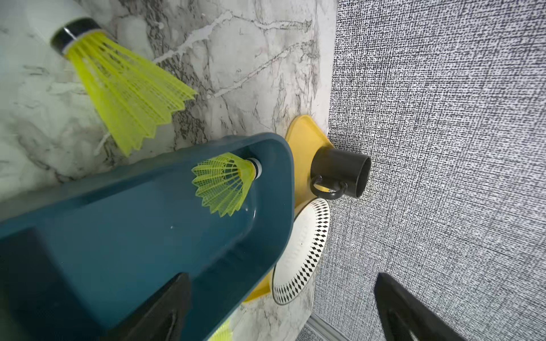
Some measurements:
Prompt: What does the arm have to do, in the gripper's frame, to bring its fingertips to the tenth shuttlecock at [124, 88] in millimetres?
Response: 90 mm left, 79 mm up, 58 mm forward

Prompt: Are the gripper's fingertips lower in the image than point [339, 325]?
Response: no

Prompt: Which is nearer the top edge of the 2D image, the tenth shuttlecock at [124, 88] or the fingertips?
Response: the tenth shuttlecock at [124, 88]

